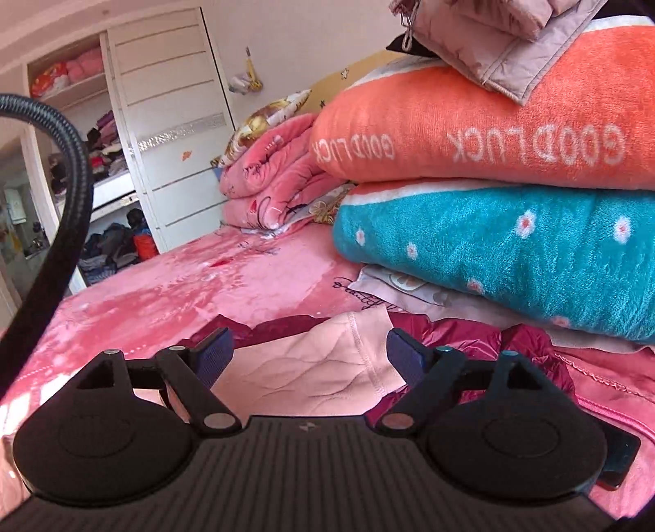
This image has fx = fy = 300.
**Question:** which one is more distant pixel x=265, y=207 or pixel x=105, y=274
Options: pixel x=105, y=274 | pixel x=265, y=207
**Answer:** pixel x=105, y=274

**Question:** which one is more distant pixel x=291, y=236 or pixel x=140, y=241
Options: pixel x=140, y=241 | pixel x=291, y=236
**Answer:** pixel x=140, y=241

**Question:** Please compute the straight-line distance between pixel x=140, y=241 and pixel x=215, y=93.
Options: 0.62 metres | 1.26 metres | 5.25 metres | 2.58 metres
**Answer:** 1.26 metres

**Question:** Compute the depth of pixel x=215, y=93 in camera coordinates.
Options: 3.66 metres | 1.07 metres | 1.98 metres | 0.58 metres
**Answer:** 1.98 metres

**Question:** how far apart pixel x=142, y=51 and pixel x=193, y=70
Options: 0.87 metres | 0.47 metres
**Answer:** 0.47 metres

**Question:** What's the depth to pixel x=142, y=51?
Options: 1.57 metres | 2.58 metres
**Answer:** 1.57 metres

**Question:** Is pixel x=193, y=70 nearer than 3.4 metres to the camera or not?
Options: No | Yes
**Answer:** Yes

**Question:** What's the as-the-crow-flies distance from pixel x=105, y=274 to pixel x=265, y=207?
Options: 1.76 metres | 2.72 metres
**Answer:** 1.76 metres

